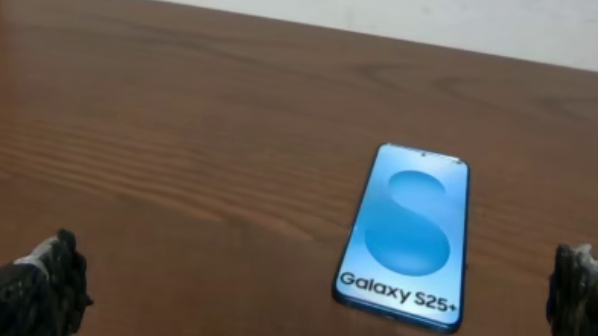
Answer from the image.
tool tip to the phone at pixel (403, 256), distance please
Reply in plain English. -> Distance from the fingertips to the phone at pixel (403, 256): 22.7 cm.
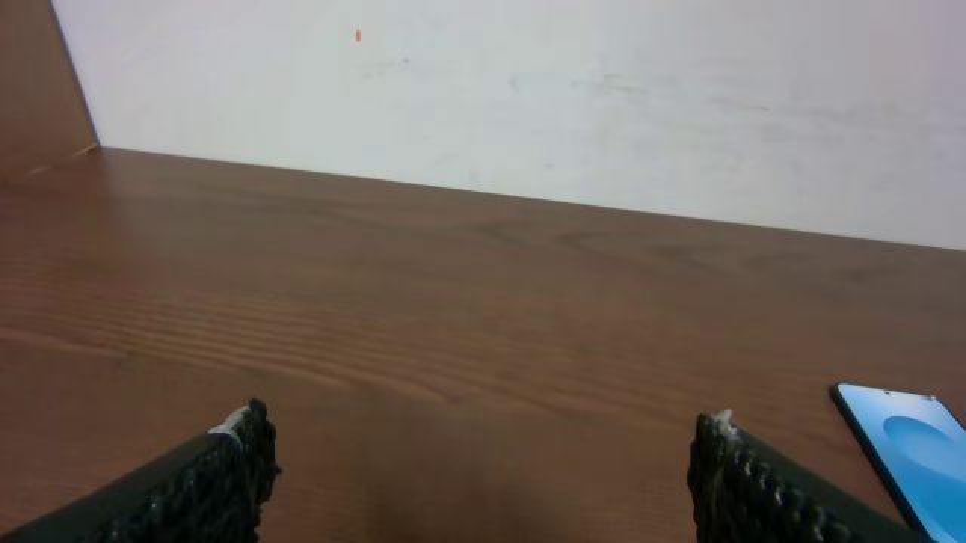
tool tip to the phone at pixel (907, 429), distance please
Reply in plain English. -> Distance from the fingertips to the phone at pixel (907, 429): 36.9 cm.
